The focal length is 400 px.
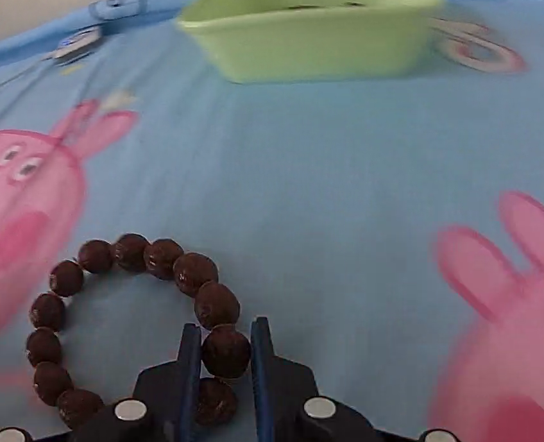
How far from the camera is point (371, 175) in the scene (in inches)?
7.27

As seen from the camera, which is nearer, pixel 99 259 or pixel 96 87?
pixel 99 259

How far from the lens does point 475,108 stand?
0.692 ft

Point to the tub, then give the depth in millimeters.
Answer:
(312,42), 224 millimeters

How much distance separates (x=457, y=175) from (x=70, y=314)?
0.631 ft

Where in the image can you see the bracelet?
(68, 279)

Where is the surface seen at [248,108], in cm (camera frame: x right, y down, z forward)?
(-1.4, -7.1, 24.2)

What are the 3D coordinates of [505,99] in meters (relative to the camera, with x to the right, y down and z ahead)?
(0.154, -0.079, 0.215)

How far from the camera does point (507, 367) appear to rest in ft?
0.37

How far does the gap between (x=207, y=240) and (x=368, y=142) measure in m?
0.10

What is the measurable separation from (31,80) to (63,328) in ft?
1.22

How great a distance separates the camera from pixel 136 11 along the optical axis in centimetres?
40.7

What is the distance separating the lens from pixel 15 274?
7.02 inches

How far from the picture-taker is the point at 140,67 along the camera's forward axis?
12.83 inches

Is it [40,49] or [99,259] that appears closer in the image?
[99,259]

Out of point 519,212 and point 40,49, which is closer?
point 519,212

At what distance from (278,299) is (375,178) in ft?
0.25

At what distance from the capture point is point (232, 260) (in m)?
0.16

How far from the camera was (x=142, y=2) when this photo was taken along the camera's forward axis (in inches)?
15.77
